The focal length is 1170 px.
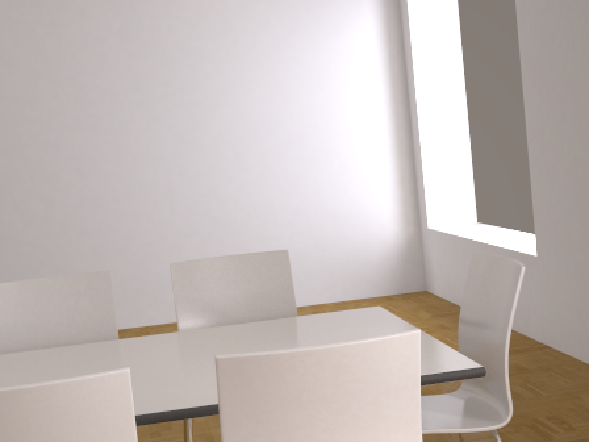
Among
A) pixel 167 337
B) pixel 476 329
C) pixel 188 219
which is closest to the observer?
pixel 476 329

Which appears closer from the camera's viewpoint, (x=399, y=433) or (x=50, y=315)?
(x=399, y=433)

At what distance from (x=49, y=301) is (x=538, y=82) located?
318 centimetres

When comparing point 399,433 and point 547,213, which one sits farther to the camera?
point 547,213

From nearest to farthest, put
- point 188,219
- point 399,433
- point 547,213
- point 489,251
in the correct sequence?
point 399,433 < point 547,213 < point 489,251 < point 188,219

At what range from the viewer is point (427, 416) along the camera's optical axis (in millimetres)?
3655

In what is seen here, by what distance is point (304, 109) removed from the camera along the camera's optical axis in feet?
29.8

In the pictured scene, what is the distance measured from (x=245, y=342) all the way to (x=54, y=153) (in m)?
5.28

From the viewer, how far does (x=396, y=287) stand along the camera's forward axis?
9285 millimetres

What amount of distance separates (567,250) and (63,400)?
14.0ft

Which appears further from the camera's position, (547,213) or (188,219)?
(188,219)

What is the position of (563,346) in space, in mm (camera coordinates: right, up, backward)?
(1512, -706, -6524)

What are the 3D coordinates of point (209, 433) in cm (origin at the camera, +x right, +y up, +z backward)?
(-40, -101, -557)

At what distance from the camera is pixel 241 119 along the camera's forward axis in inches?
354

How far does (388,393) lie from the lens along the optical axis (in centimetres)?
269

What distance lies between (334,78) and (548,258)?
306 centimetres

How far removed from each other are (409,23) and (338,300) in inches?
87.9

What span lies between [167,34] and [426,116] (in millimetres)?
2080

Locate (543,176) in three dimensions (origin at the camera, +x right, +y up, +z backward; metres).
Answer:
(1.40, 0.25, -6.53)

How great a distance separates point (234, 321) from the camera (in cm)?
460

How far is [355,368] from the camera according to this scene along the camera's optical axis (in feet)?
8.62

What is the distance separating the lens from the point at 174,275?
4.59 meters

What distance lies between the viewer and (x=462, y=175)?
908 centimetres
